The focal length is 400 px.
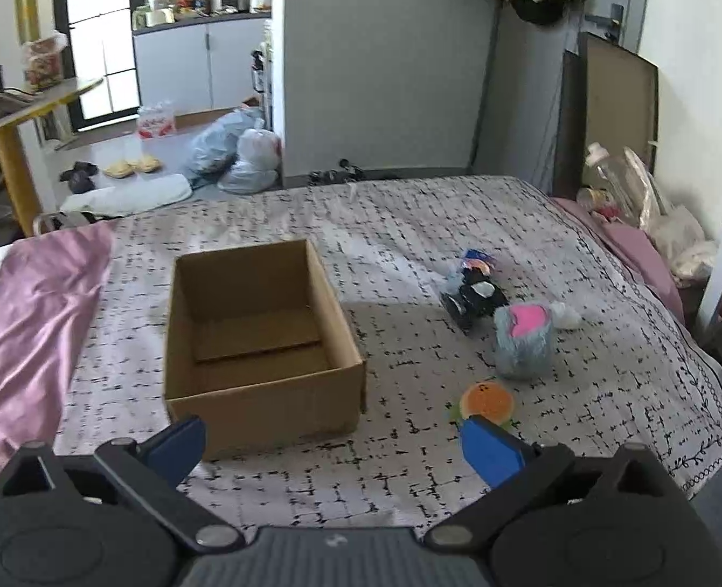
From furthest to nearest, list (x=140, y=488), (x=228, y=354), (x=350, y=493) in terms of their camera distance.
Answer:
(x=228, y=354) → (x=350, y=493) → (x=140, y=488)

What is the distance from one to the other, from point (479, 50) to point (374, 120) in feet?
1.974

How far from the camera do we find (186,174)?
1.769m

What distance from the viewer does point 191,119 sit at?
2.341m

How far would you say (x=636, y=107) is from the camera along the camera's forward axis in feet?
2.808

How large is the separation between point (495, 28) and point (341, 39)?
2.304ft

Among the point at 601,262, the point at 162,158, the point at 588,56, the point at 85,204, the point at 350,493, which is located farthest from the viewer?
the point at 162,158

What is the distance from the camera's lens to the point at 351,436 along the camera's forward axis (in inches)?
14.26

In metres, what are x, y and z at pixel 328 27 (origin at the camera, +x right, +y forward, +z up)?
(-0.106, 1.297, 1.027)

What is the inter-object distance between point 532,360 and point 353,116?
146.5cm

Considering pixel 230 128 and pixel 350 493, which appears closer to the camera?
pixel 350 493

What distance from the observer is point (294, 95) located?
4.772 ft

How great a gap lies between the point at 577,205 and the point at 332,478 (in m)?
0.792

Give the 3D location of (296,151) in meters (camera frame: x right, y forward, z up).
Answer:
(-0.267, 1.620, 0.607)

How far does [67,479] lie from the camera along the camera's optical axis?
6.0 cm

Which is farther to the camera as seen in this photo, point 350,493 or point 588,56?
point 588,56

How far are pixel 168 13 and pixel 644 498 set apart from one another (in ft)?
9.415

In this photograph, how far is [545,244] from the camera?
66.0 cm

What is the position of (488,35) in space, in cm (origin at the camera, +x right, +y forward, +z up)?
(58.4, 146.3, 116.0)

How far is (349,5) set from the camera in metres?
1.253

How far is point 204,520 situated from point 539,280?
632 mm

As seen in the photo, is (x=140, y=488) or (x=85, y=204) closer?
(x=140, y=488)

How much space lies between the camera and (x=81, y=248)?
1.875 feet
